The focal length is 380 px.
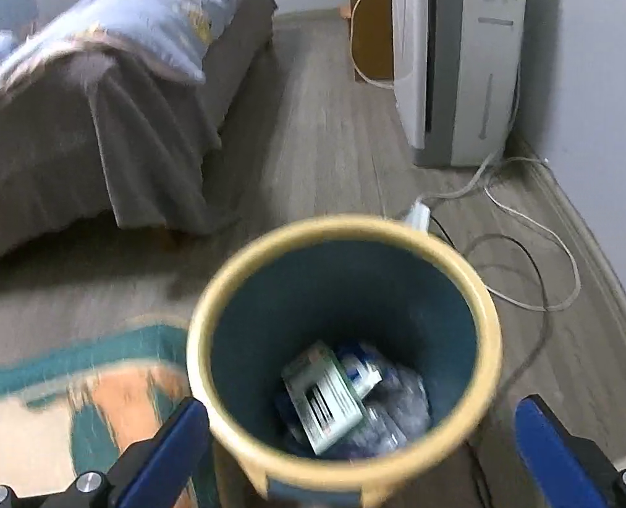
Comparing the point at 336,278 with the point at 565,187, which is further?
the point at 565,187

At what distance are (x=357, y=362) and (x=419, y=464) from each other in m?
0.236

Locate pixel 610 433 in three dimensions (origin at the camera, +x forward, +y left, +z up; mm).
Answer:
(394, -446, -262)

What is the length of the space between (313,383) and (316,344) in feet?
0.191

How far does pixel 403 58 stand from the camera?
2.902 ft

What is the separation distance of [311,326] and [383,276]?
113 mm

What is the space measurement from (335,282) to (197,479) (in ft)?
0.827

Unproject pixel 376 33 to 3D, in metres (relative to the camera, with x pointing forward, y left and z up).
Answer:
(1.221, -0.202, 0.824)

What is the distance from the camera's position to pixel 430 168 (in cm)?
90.7

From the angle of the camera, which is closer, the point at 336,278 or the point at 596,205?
the point at 336,278

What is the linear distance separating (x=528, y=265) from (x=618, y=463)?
409mm

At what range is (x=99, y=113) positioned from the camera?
54.8 centimetres

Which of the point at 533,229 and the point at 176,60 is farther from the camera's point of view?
the point at 533,229

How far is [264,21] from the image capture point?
165.4 centimetres

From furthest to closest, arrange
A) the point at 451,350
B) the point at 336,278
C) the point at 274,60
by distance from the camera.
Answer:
1. the point at 274,60
2. the point at 336,278
3. the point at 451,350

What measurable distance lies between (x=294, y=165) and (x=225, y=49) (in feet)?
1.525

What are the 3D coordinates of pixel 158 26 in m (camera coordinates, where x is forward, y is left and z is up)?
(0.606, 0.314, 0.450)

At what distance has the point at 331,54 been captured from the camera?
1.739m

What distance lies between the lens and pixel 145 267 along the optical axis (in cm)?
79.3

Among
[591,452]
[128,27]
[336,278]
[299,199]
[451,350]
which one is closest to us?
[591,452]

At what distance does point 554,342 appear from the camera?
0.526 metres

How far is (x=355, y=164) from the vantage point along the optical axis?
3.129 ft

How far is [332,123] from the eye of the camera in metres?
1.143
